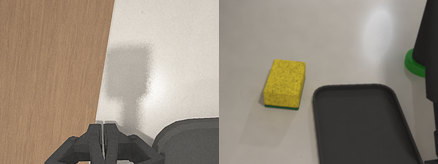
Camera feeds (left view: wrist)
If you measured from the camera, how much farther would the surface at [53, 66] be than the surface at [184, 145]? Reply in plain English. Answer: By about 40.4 inches.
What is the depth value of the surface at [25, 119]? Reply in plain English. Answer: Looks like 47.1 inches.
Please determine how far apart the surface at [93, 43] and the surface at [3, 154] are. Reply in plain English. Answer: The distance is about 45.6 inches.
please estimate depth for the surface at [40, 129]
Reply in plain English. Answer: Maybe 46.3 inches.
